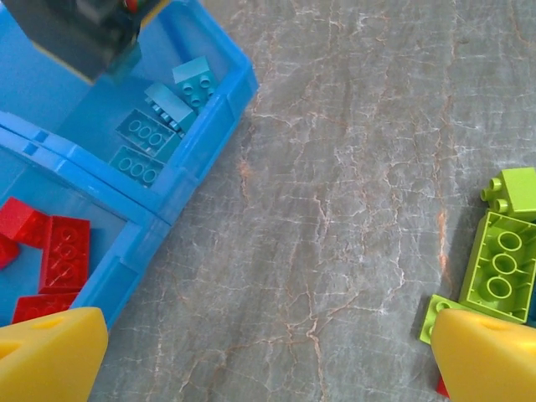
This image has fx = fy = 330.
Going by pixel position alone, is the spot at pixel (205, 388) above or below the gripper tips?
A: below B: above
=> A
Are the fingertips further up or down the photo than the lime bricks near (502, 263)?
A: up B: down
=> B
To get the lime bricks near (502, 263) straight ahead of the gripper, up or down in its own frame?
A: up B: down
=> B
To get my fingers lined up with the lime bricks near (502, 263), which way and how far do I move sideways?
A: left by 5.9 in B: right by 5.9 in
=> B
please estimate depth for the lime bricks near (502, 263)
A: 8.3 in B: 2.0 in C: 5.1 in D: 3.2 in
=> A
